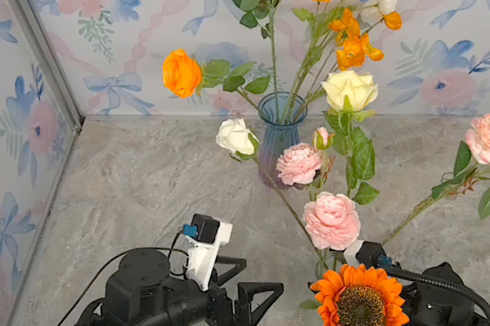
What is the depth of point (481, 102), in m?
1.240
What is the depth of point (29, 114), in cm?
105.8
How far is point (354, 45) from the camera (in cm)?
83.2
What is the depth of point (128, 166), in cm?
113.8
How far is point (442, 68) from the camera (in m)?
1.150
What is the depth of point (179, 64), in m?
0.714
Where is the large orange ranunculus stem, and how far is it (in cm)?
(183, 74), 71.9 cm
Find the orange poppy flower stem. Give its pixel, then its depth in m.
(347, 46), 0.831 m
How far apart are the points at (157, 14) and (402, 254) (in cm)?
74.1
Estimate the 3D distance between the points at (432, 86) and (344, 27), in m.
0.420
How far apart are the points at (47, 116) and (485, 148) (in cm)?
100.7
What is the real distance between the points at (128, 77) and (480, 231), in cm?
89.4
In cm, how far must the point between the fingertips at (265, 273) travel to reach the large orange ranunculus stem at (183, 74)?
32.3
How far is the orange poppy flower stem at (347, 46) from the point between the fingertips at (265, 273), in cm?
41.9
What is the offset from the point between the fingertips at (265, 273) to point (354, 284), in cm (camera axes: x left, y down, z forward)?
-9.6, -3.2, -19.1
